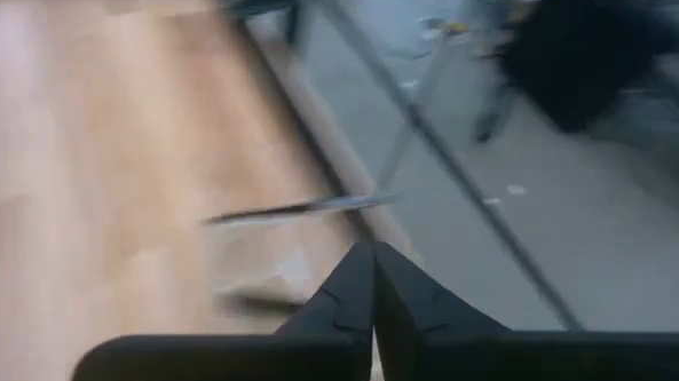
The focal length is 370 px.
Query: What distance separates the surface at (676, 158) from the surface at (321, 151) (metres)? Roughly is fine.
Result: 2.6
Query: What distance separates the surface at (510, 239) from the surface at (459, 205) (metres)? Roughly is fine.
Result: 0.2
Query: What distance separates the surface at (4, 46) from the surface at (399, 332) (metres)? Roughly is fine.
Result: 0.4
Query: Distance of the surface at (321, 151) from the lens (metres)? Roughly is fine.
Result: 0.3
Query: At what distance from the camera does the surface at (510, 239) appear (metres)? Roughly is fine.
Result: 1.4
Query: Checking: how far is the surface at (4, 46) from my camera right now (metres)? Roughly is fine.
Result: 0.3
